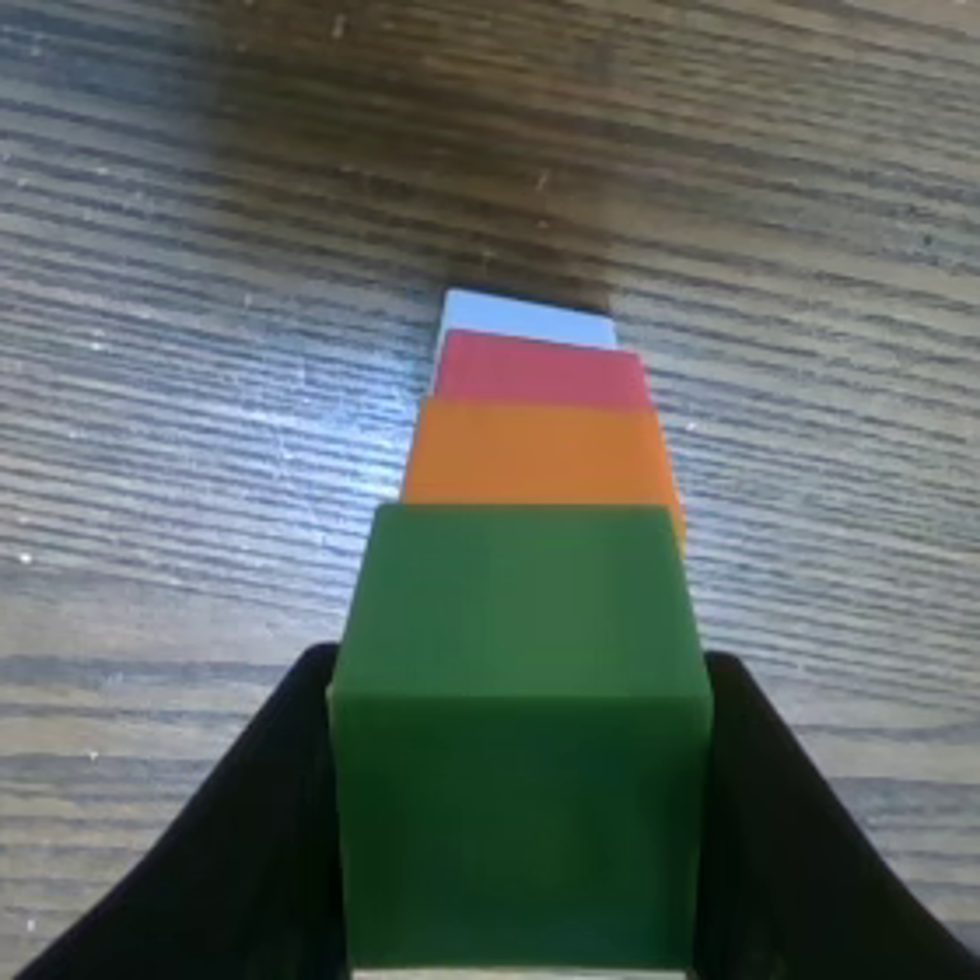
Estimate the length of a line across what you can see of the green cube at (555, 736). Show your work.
Physical size ≈ 2.6 cm
Edges: (333, 734), (708, 739)
Apparent size = sqrt((708 - 333)^2 + (739 - 734)^2) = 375 px
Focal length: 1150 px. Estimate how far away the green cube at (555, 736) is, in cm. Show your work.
Distance = focal length * physical size / apparent size = 1150 * 2.6 / 375 = 8.0 cm
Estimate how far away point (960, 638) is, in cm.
19.7
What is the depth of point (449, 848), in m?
0.082
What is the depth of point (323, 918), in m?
0.084
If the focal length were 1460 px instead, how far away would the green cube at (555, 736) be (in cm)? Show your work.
Distance = focal length * physical size / apparent size = 1460 * 2.6 / 375 = 10.1 cm
